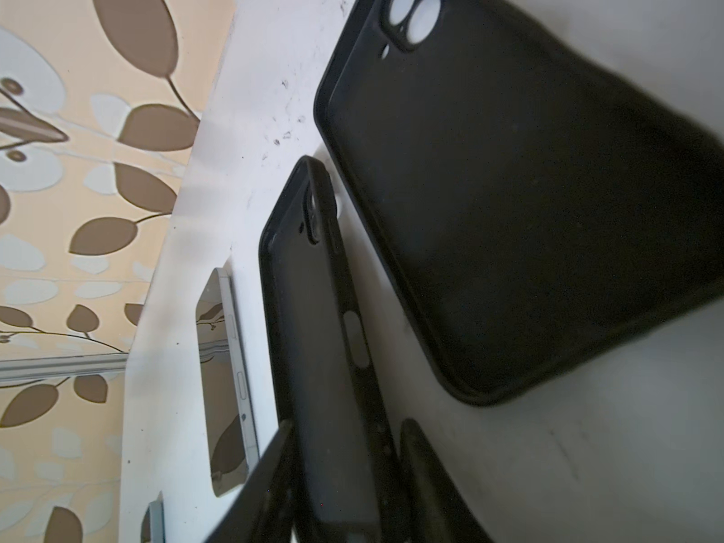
Depth-wise, which is further back, the spot at pixel <70, 459> or the spot at pixel <434, 101>?
=> The spot at pixel <70, 459>
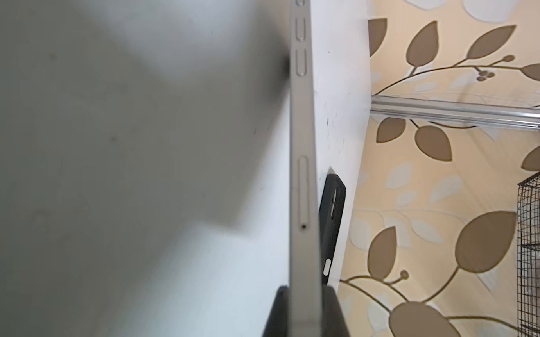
Depth-wise, which is further back, the spot at pixel <112, 291> or the spot at pixel <224, 66>?
=> The spot at pixel <224, 66>
